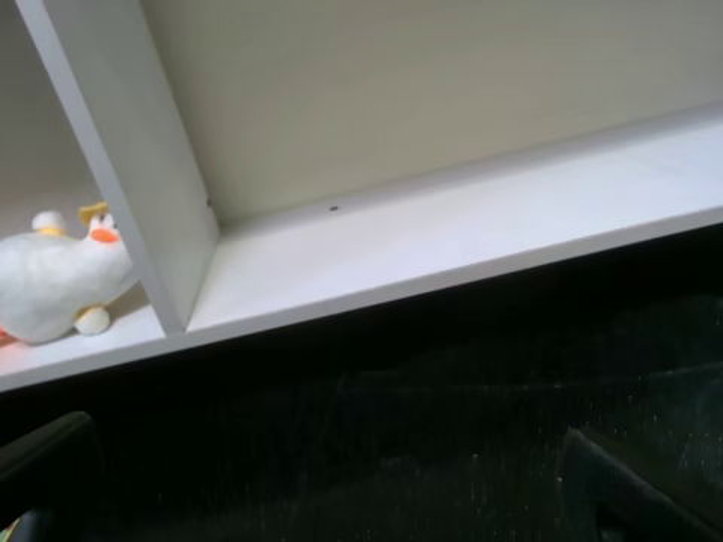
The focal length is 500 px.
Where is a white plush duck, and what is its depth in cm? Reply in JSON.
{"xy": [51, 279], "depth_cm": 32.1}
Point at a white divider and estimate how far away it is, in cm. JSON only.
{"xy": [91, 35], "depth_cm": 27.7}
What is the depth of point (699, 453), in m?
0.262
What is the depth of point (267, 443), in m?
0.341
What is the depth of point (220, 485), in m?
0.317
